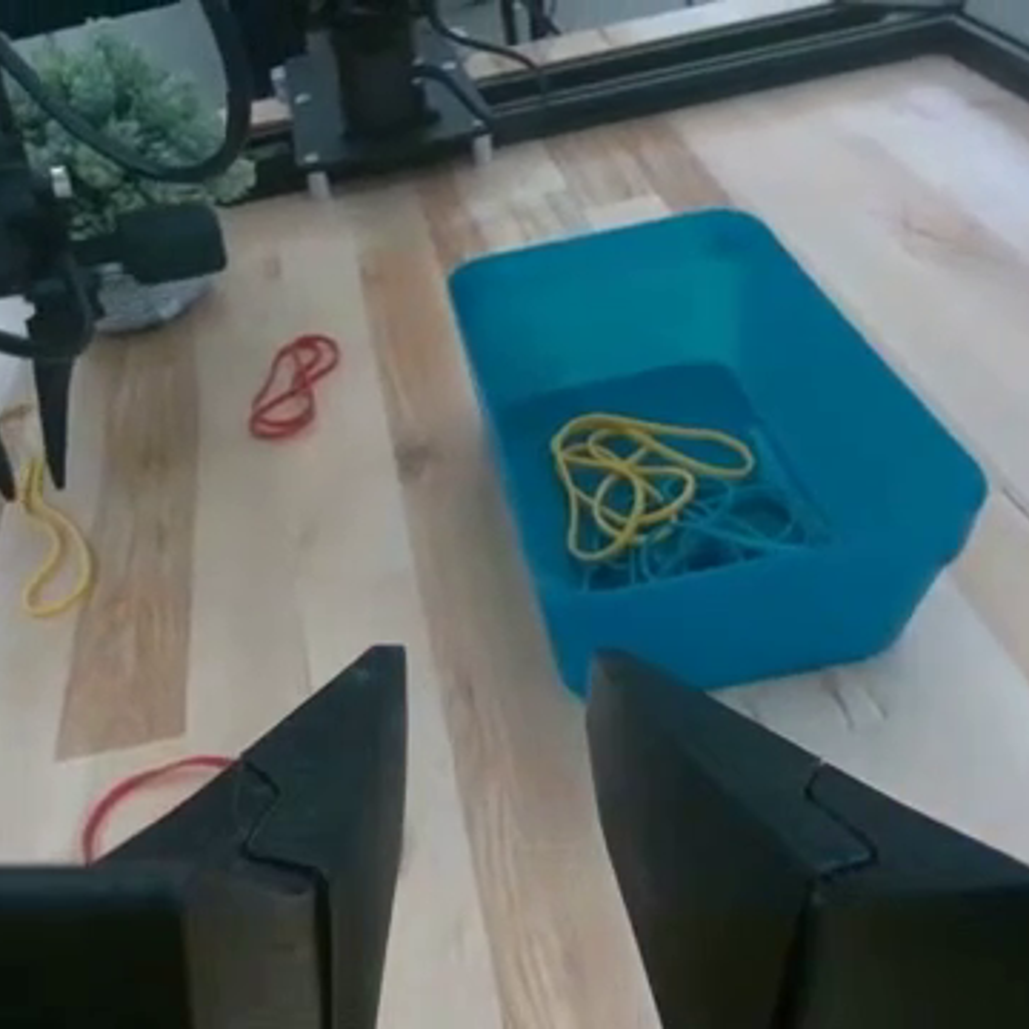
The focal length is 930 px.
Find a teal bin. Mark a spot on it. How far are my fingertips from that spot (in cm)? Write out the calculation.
Where the fingertips would meet: at (505, 680), depth ≈ 10.9 cm
Teal bin: at (658, 318), depth ≈ 39.8 cm
Forward = object depth − fingertip depth = 39.8 − 10.9 = 28.9 cm
Right of the fingertips ≈ 9.4 cm
Down from the fingertips ≈ -10.5 cm
Total distance = √(forward² + right² + down²) = √(28.9² + 9.4² + (-10.5)²) = 32.2 cm
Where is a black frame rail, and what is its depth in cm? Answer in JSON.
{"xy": [710, 67], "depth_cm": 60.9}
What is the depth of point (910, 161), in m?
0.509
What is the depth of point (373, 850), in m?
0.077
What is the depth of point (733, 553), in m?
0.312
